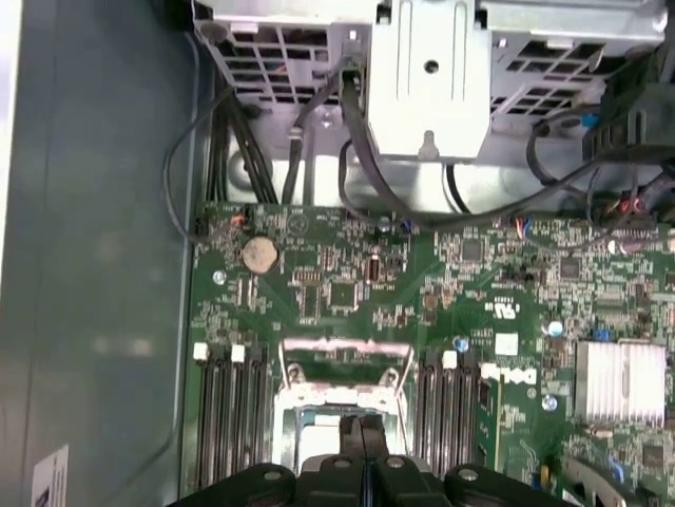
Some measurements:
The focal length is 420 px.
Q1. How big is the depth gap between the surface at column 479, row 362 and the surface at column 94, row 354?
(A) 8.2 cm (B) 22.0 cm (C) 5.0 cm (D) 13.4 cm
A1. A

Q2. Distance between the surface at column 492, row 379 and the surface at column 94, row 354 please
(A) 9.4 cm (B) 36.6 cm (C) 18.5 cm
A2. C

Q3. What depth would a depth sensor at the camera report for the surface at column 473, row 61?
(A) 10.6 cm (B) 6.9 cm (C) 16.5 cm
A3. C

Q4. Could you estimate how far the surface at column 492, row 379 is from the camera?
(A) 21.8 cm (B) 8.7 cm (C) 5.5 cm (D) 13.8 cm
A4. A

Q5. Give an estimate of the distance between the surface at column 478, row 383 and the surface at column 473, row 61.
(A) 23.3 cm (B) 8.3 cm (C) 11.7 cm (D) 16.5 cm
A5. D

Q6. Guess how far the surface at column 339, row 353 is from the lens.
(A) 24.2 cm (B) 17.1 cm
A6. A

Q7. How far does the surface at column 478, row 383 lie from the point of view of this shot?
(A) 11.2 cm (B) 23.4 cm
A7. B

Q8. Work out how far the surface at column 479, row 362 is from the surface at column 264, row 132.
(A) 18.9 cm (B) 40.5 cm
A8. A

